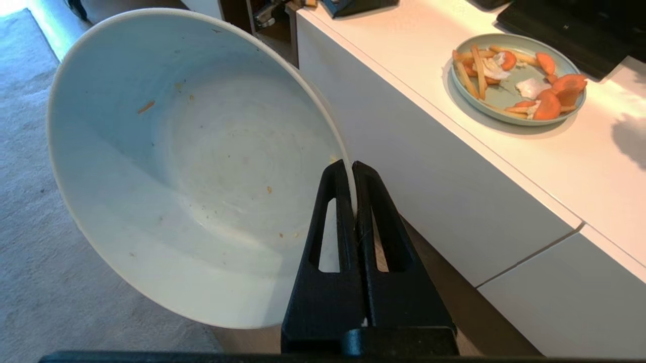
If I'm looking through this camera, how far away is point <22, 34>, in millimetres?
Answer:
1225 mm
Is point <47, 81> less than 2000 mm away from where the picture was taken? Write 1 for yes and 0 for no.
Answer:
1
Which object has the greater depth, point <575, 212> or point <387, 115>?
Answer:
point <387, 115>
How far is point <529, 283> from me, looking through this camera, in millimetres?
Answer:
515 mm
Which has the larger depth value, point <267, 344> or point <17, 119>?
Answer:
point <17, 119>
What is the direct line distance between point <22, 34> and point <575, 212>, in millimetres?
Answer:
1769 mm
